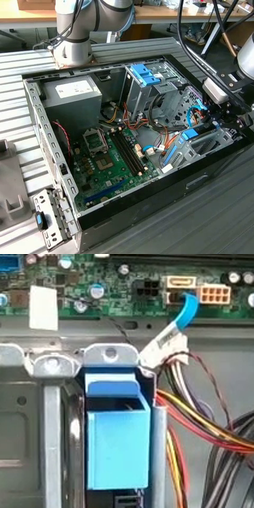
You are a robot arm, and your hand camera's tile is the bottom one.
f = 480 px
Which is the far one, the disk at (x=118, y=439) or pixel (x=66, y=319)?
That's pixel (x=66, y=319).
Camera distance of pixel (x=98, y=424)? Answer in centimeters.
15.4 centimeters.
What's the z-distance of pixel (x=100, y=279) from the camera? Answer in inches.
About 11.3 inches.
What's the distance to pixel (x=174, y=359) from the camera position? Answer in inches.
The camera is 12.0 inches from pixel (x=174, y=359).
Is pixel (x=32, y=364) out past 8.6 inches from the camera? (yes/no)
No.
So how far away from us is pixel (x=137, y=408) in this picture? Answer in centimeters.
Its depth is about 16.1 centimeters.
